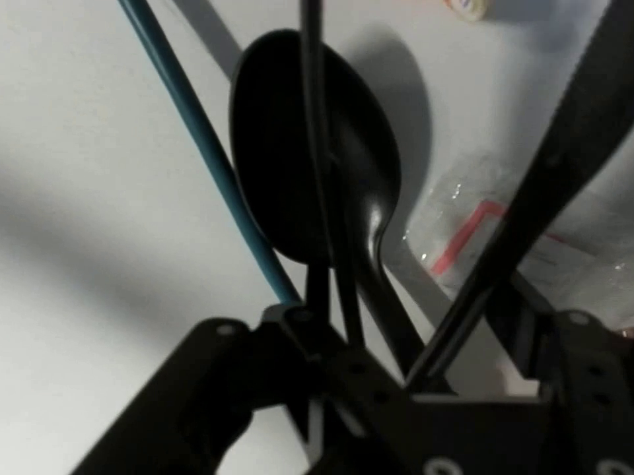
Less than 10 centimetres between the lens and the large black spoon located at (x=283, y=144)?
no
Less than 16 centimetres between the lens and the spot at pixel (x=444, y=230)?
no
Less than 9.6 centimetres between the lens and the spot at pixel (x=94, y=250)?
no
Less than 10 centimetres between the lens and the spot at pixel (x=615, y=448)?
yes
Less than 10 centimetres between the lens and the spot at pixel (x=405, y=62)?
no
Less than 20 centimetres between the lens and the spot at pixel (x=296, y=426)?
yes
